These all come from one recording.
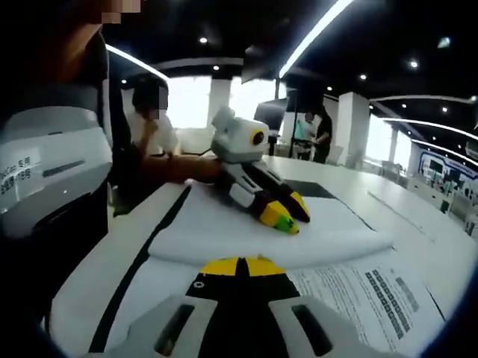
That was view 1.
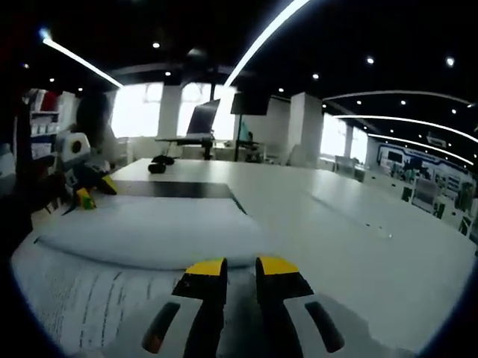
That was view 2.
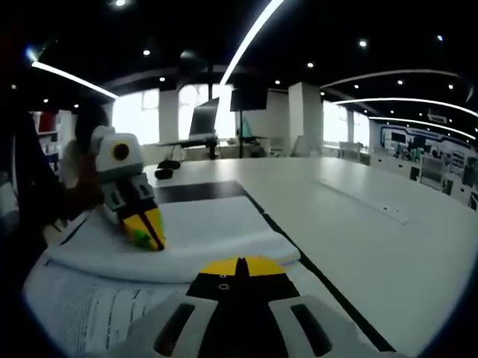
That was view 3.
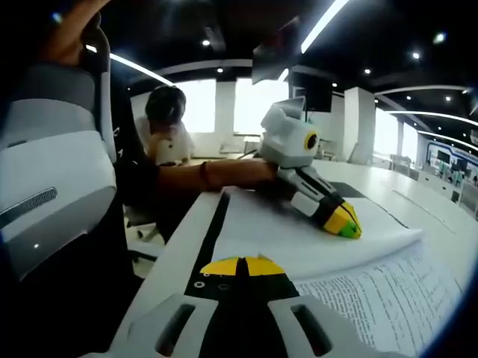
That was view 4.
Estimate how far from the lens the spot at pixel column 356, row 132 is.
3.257 m.
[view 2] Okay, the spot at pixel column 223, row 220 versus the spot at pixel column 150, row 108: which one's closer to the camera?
The spot at pixel column 223, row 220.
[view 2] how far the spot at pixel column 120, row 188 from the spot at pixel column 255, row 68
4.188 m.
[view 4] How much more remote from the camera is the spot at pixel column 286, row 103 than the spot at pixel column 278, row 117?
0.714 m.
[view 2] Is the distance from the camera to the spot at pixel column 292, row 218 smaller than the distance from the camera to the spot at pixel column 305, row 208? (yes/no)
Yes.
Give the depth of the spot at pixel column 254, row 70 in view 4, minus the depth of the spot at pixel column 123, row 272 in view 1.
0.934 m.
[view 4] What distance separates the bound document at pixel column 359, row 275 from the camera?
0.096 m.
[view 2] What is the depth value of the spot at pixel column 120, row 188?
0.278 m.
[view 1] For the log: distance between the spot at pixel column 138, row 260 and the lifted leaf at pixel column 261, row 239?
0.132 m.
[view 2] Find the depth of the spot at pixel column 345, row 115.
4.532 m.
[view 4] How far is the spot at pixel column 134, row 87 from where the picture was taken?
3.447 m.
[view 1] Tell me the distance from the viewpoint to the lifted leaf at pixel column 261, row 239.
0.169 m.
